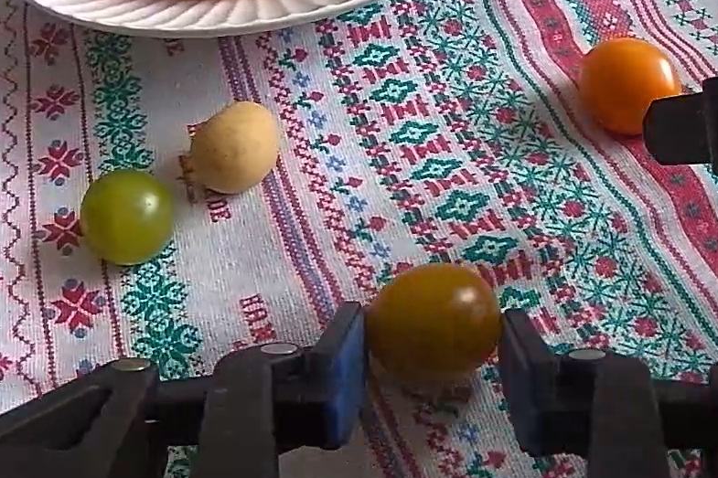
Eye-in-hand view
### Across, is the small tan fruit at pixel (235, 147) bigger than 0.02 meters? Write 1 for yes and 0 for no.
1

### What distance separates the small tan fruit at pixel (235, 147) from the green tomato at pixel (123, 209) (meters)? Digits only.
0.037

